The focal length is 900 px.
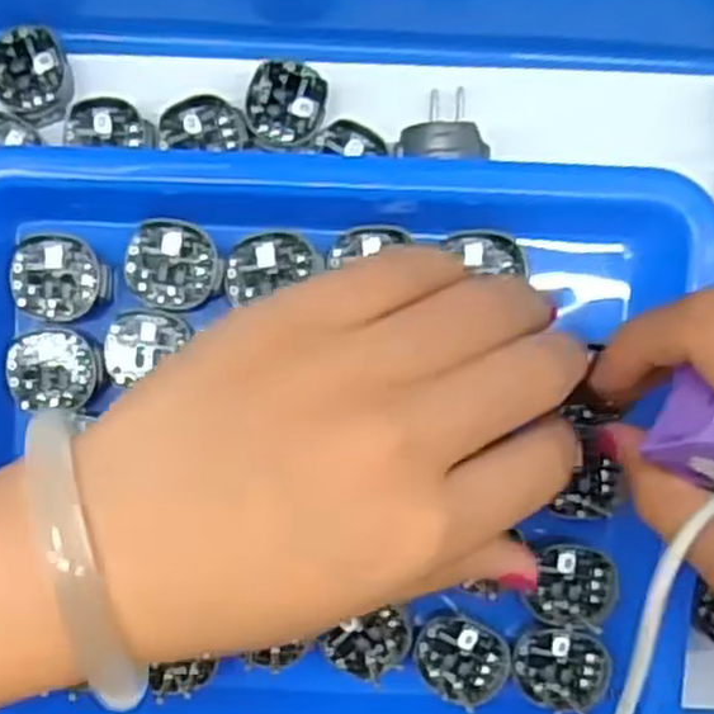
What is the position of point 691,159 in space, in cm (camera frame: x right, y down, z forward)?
(10.7, -6.2, 32.3)

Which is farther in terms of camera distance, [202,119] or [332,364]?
[202,119]

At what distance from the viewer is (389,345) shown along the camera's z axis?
194mm

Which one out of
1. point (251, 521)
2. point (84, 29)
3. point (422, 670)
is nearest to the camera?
point (251, 521)

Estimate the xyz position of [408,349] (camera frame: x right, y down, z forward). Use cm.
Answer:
(1.0, -0.1, 19.4)

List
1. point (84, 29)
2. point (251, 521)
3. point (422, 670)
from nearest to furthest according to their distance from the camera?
point (251, 521), point (422, 670), point (84, 29)

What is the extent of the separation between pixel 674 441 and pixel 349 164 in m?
0.135

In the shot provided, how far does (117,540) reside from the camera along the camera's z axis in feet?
0.569

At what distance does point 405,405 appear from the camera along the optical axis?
0.189m

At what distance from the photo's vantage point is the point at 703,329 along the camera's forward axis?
0.209 m

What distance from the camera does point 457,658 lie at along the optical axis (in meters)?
0.274

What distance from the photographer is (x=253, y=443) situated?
184mm

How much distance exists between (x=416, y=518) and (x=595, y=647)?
123 millimetres

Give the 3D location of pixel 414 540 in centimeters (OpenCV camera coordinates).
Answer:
(1.2, 3.8, 18.6)

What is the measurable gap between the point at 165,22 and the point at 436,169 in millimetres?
110

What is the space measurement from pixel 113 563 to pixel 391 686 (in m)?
0.127

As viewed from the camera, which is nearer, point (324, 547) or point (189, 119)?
point (324, 547)

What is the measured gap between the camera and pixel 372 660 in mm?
269

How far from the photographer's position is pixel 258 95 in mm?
297

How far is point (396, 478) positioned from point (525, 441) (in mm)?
39

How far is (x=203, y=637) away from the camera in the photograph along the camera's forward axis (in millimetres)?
182

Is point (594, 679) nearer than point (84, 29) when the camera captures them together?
Yes
